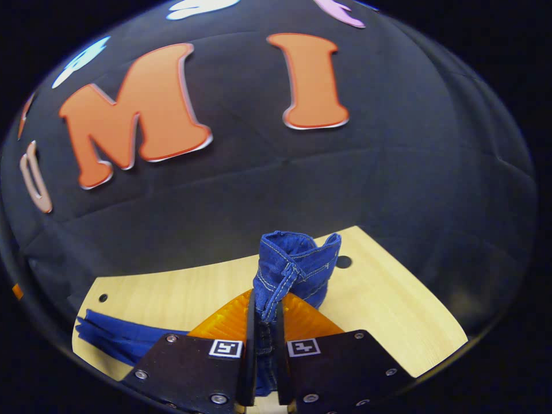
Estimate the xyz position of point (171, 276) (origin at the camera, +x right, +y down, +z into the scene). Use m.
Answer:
(-0.237, 0.181, 0.348)

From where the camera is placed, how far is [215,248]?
37.3 centimetres

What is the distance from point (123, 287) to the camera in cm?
30.6

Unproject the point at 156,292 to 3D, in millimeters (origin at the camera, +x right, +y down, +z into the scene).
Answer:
(-256, 211, 299)

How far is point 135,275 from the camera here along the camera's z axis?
0.351 metres

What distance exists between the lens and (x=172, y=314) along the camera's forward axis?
24.7 cm

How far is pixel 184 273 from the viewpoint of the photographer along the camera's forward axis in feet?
1.172

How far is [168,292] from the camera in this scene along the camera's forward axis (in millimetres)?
300

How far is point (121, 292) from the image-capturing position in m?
0.287

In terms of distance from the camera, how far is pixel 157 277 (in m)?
0.345

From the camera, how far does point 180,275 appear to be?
352 millimetres
